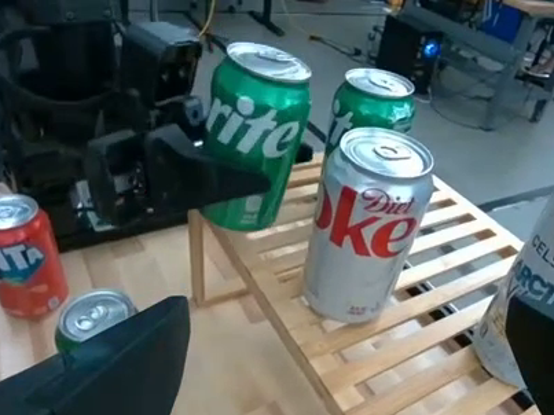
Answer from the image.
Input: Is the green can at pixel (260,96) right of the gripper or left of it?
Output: Left
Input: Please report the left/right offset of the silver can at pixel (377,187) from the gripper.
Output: Right: 2.1cm
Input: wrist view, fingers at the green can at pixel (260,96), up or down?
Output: Up
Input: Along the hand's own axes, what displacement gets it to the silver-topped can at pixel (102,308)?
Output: Left: 17.9cm; down: 11.4cm; forward: 21.2cm
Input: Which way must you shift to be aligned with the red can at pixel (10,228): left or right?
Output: Left
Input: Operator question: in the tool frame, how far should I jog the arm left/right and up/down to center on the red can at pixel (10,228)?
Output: Left: 29.2cm; down: 7.5cm
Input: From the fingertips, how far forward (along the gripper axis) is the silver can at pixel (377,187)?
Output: 13.7cm
